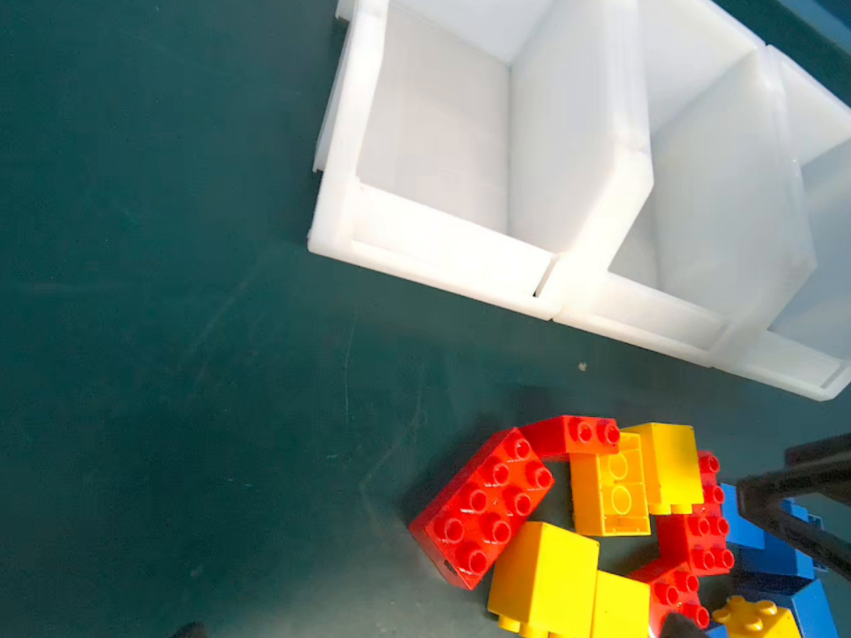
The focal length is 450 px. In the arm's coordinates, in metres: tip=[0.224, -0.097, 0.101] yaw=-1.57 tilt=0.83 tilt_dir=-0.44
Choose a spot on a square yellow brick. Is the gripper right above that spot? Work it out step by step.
Square yellow brick: pixel (547, 565)
Going straight down, the gripper lands at: (327, 567)
Error right in the picture ≈ 0.084 m
Error up in the picture ≈ -0.001 m
Picture right, in the arm's axes = (cos(yaw), sin(yaw)) = (cos(-1.57), sin(-1.57)) = (0.001, -1.000)
Picture up, in the arm's axes = (-sin(yaw), cos(yaw)) = (1.000, 0.001)
Move = error right × picture right + error up × picture up = 0.084 × (0.001, -1.000) + (-0.001) × (1.000, 0.001) = (-0.001, -0.084) m
New position = tip + move = (0.224, -0.097) + (-0.001, -0.084) = (0.223, -0.181) m
Length of the move = √((-0.001)² + (-0.084)²) = 0.084 m
Lined up (within 0.02 m)? 0.084 ≥ 0.02, so no
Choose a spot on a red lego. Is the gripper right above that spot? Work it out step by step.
Red lego: pixel (471, 518)
Going straight down, the gripper lands at: (327, 567)
Error right in the picture ≈ 0.055 m
Error up in the picture ≈ 0.017 m
Picture right, in the arm's axes = (cos(yaw), sin(yaw)) = (cos(-1.57), sin(-1.57)) = (0.001, -1.000)
Picture up, in the arm's axes = (-sin(yaw), cos(yaw)) = (1.000, 0.001)
Move = error right × picture right + error up × picture up = 0.055 × (0.001, -1.000) + 0.017 × (1.000, 0.001) = (0.017, -0.055) m
New position = tip + move = (0.224, -0.097) + (0.017, -0.055) = (0.241, -0.152) m
Length of the move = √(0.017² + (-0.055)²) = 0.058 m
Lined up (within 0.02 m)? 0.058 ≥ 0.02, so no
